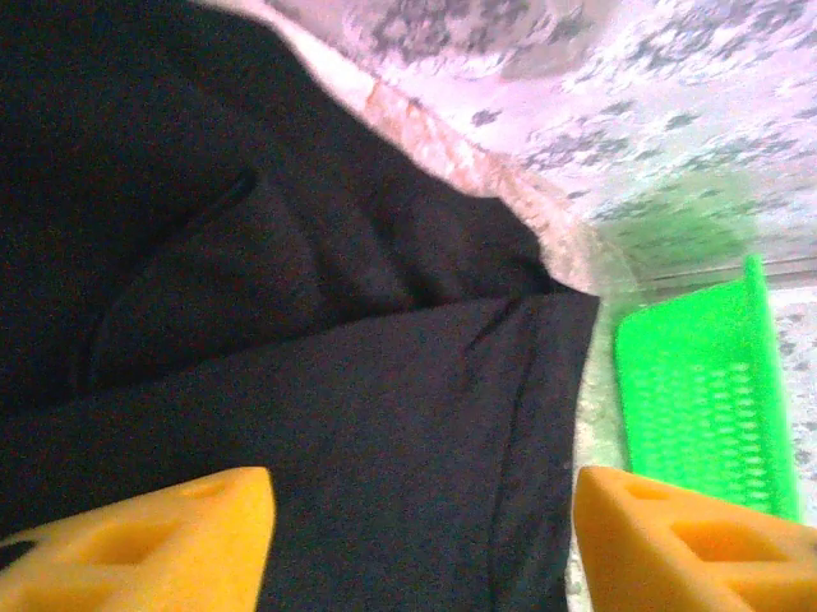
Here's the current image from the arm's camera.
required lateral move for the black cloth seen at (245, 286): left
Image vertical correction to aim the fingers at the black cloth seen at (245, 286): up
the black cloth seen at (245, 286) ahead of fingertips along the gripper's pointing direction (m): 0.04
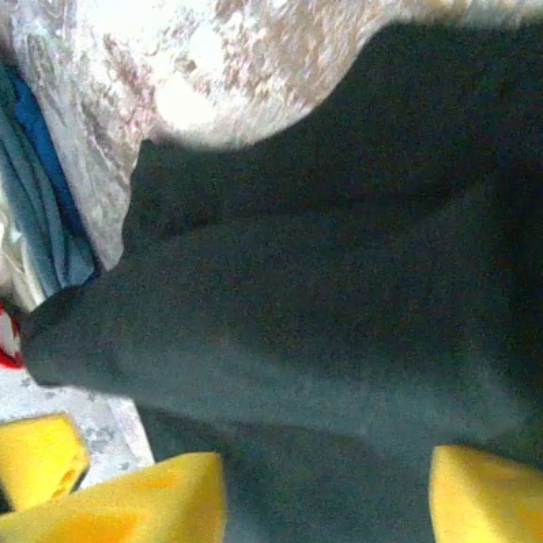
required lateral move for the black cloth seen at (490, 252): right
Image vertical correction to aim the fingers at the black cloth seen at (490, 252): up
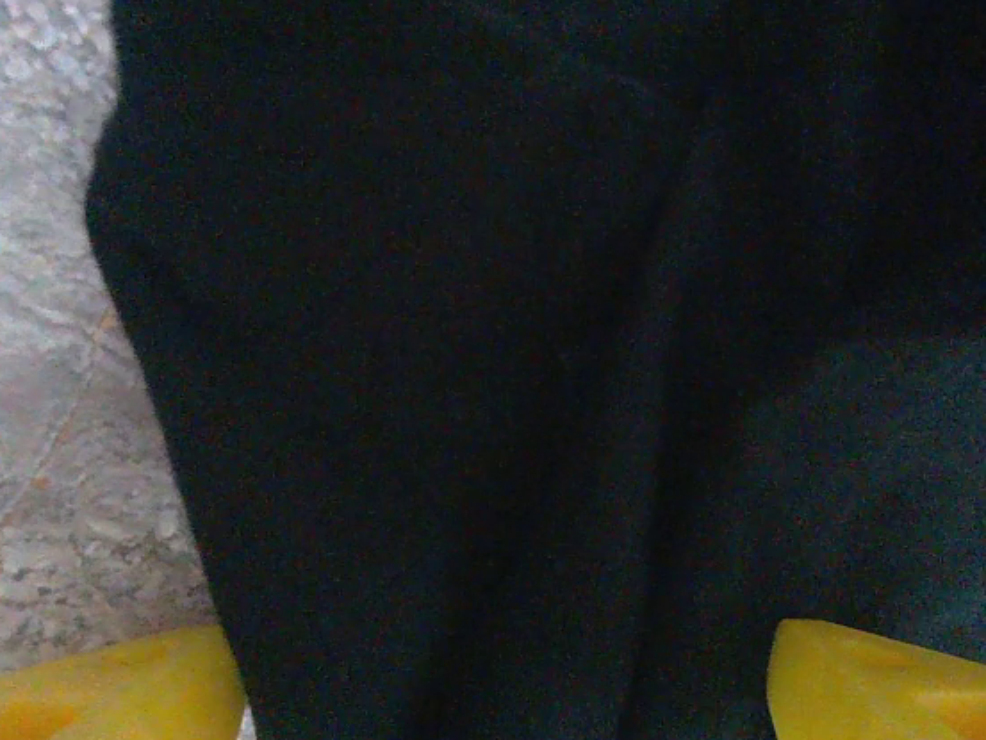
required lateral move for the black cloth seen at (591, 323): right
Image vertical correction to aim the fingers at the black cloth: up
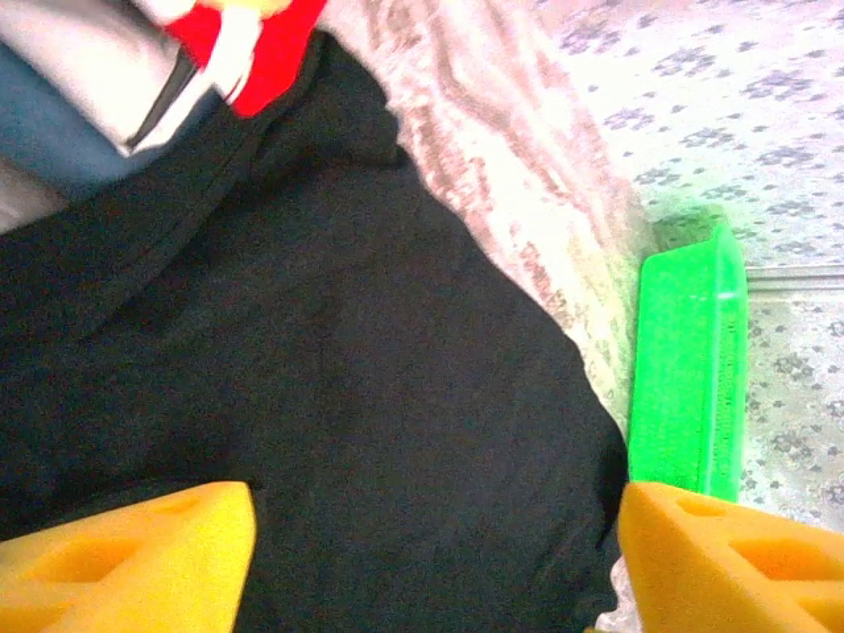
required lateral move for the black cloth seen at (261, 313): left
